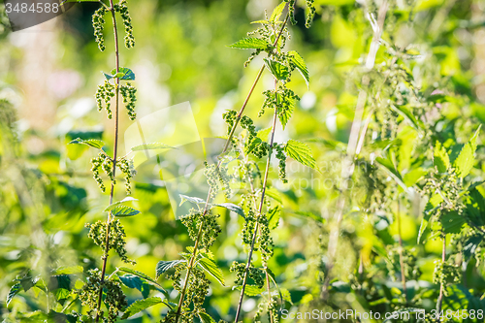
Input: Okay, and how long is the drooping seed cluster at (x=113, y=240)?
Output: 5.4 cm
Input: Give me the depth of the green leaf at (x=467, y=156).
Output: 50.5 cm
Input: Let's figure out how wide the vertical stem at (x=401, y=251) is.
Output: 0.3 cm
